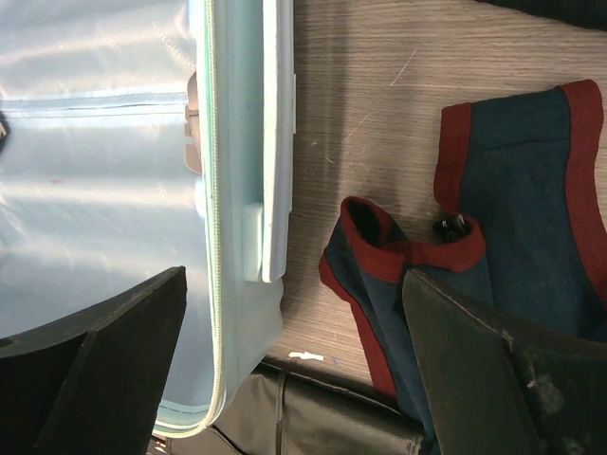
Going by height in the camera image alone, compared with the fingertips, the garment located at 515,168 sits higher.
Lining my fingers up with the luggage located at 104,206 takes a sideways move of 7.1 inches to the left.
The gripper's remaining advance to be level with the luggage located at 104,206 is 6.3 inches.
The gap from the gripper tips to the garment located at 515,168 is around 6.6 inches.
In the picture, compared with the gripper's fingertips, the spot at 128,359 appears lower.
